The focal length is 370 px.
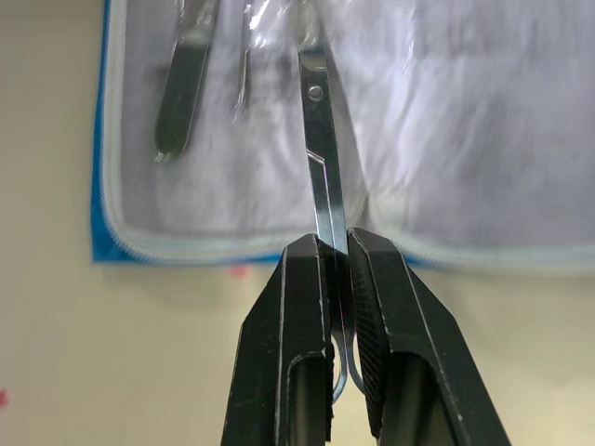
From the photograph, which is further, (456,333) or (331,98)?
(331,98)

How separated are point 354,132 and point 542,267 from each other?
7.8 cm

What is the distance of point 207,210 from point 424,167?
6.9 centimetres

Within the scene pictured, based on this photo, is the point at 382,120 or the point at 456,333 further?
the point at 382,120

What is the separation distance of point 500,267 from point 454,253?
0.02 metres

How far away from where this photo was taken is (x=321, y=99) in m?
0.12

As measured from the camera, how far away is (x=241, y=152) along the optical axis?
0.12 m

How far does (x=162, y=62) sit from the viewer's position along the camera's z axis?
112mm

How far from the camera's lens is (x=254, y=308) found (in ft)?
0.22

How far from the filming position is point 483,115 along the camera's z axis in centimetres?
11.6

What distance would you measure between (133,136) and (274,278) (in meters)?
0.07

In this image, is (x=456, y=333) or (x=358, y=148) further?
(x=358, y=148)

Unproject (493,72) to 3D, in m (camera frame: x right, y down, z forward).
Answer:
(0.063, -0.048, 0.116)

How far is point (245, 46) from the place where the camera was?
0.383ft

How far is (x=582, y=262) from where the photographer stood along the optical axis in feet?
0.40

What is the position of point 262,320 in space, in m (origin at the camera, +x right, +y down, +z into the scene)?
(-0.006, 0.018, 0.065)

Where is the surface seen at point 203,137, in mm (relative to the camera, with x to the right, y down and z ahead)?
(-29, -26, 113)

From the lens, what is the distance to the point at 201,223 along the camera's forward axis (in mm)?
111

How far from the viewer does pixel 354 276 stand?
0.273 ft

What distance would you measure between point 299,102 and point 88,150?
6.6 centimetres

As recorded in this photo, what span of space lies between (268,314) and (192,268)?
0.05 metres
